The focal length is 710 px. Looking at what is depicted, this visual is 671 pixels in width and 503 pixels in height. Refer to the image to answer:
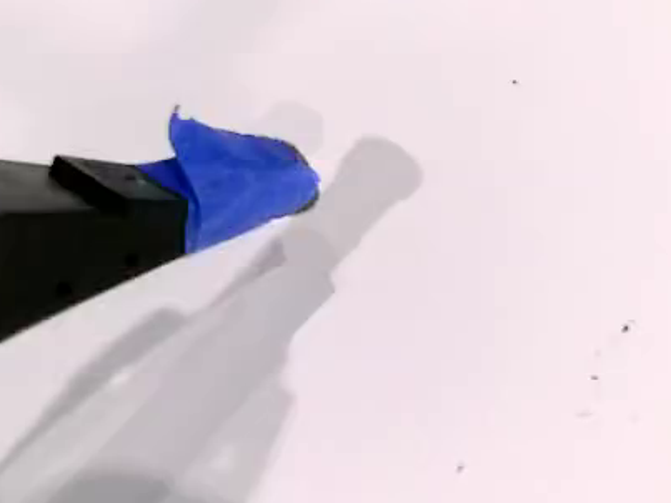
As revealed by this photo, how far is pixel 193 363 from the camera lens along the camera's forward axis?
139 mm

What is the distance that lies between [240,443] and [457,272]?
0.164ft

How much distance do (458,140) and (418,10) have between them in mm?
48

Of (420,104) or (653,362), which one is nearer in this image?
(653,362)

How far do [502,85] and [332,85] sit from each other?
0.04m

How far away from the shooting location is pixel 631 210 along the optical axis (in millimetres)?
128

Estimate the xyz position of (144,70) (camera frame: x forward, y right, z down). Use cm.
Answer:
(19.4, -5.2, -5.4)

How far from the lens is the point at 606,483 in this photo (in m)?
0.11

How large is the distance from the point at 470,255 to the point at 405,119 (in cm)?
4.2

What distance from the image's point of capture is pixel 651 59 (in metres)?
0.14

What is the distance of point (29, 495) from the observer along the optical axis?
135 millimetres

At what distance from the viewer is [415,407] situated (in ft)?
0.40

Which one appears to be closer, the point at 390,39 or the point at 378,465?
the point at 378,465

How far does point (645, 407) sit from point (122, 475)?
8.7 centimetres

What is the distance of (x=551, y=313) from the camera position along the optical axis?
122mm

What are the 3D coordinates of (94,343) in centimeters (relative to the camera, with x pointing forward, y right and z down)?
(14.8, -4.8, 2.0)

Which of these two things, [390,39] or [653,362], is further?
[390,39]

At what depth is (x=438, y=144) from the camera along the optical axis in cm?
15.0

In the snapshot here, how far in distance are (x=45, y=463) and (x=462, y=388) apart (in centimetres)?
7.6

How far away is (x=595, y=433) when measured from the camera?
11.0 cm

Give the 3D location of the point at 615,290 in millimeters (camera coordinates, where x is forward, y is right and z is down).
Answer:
(121, 47, 7)
